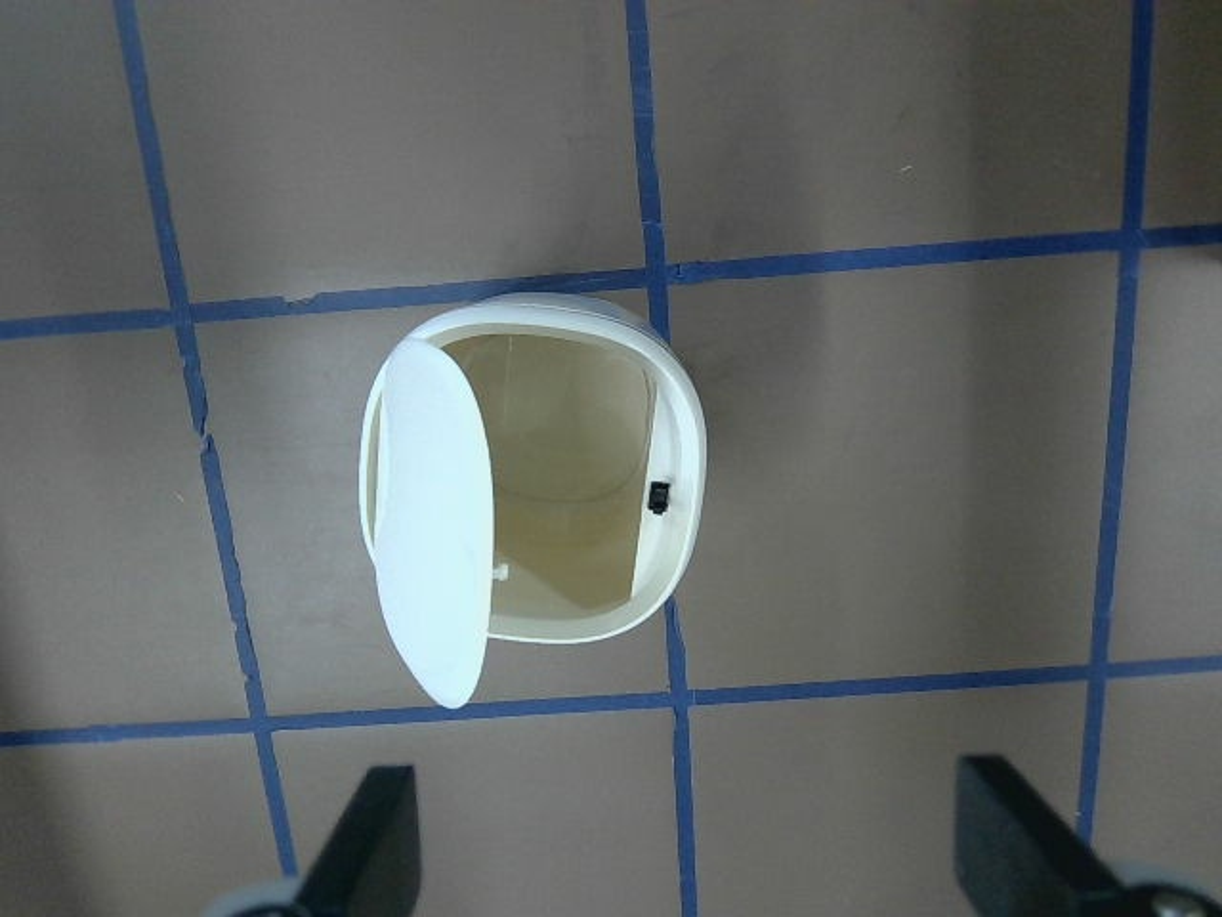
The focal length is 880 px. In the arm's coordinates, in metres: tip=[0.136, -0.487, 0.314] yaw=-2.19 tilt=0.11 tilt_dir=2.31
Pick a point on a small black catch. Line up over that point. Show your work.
Small black catch: at (657, 501)
Going straight down, the gripper lands at: (659, 515)
Gap right in the image ≈ 0.000 m
Gap up in the image ≈ 0.006 m
Image right, in the arm's axes = (cos(yaw), sin(yaw)) = (cos(-2.19), sin(-2.19)) = (-0.580, -0.814)
Image up, in the arm's axes = (-sin(yaw), cos(yaw)) = (0.814, -0.580)
Move = gap right × image right + gap up × image up = 0.000 × (-0.580, -0.814) + 0.006 × (0.814, -0.580) = (0.005, -0.003) m
New position = tip + move = (0.136, -0.487) + (0.005, -0.003) = (0.141, -0.490) m
Length of the move = √(0.005² + (-0.003)²) = 0.006 m
Lined up before the move (within 0.02 m)? 0.006 < 0.02, so yes
